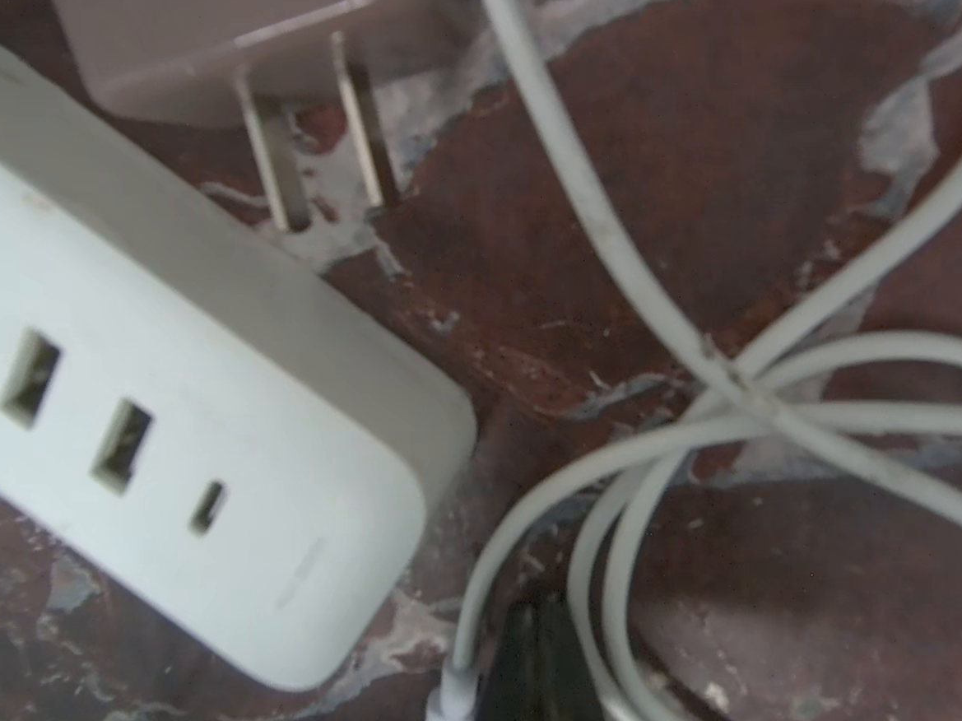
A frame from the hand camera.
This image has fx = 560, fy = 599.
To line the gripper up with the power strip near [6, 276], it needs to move 6.6 centimetres left.
